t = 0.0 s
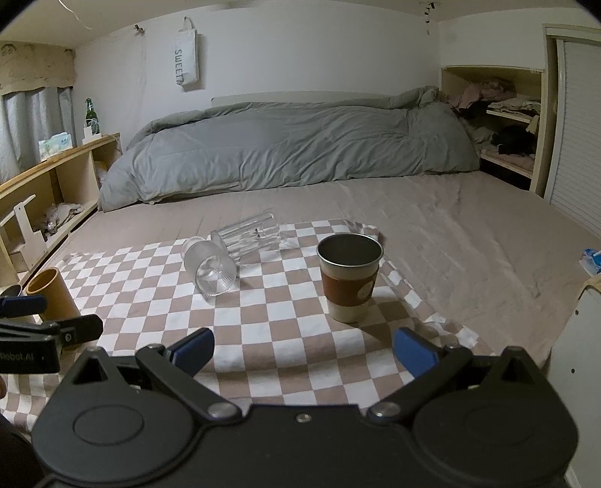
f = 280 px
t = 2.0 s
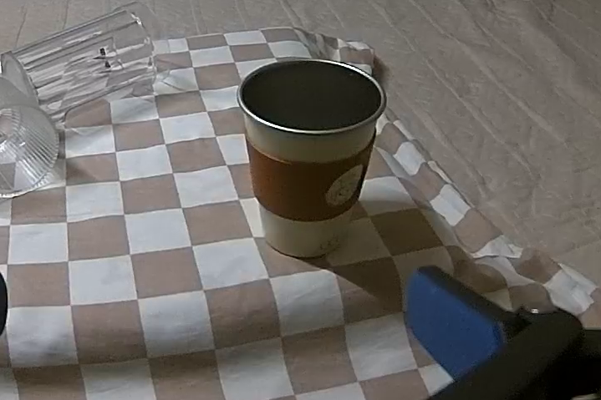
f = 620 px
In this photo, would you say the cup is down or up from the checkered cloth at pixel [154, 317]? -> up
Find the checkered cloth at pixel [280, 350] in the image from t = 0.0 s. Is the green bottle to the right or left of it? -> left
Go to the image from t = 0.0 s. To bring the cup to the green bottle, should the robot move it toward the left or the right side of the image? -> left
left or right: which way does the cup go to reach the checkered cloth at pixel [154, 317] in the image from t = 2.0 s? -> left
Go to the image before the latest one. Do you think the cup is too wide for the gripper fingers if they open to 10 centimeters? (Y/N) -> N
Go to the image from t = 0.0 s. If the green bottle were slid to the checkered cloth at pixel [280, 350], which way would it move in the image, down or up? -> down
